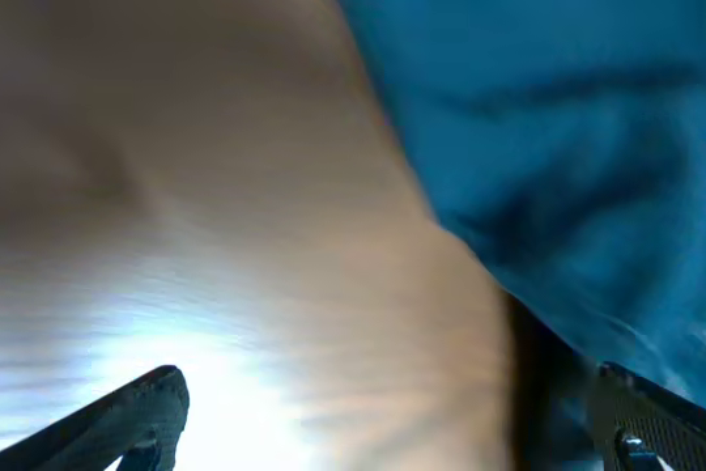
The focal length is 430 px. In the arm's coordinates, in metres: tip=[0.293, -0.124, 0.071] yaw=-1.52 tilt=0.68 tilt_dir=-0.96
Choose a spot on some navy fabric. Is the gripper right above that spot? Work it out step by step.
Navy fabric: pixel (620, 170)
Where the gripper would land: (262, 301)
Offset right in the image: about 0.206 m
Offset up in the image: about 0.055 m
Image right, in the arm's axes = (cos(yaw), sin(yaw)) = (cos(-1.52), sin(-1.52)) = (0.051, -0.999)
Image up, in the arm's axes = (-sin(yaw), cos(yaw)) = (0.999, 0.051)
Move = offset right * image right + offset up * image up = 0.206 * (0.051, -0.999) + 0.055 * (0.999, 0.051) = (0.065, -0.203) m
Goal = tip + move = (0.293, -0.124) + (0.065, -0.203) = (0.358, -0.327) m
Distance to move = sqrt(0.065^2 + (-0.203)^2) = 0.213 m
Lined up (within 0.02 m)? 0.213 >= 0.02, so no
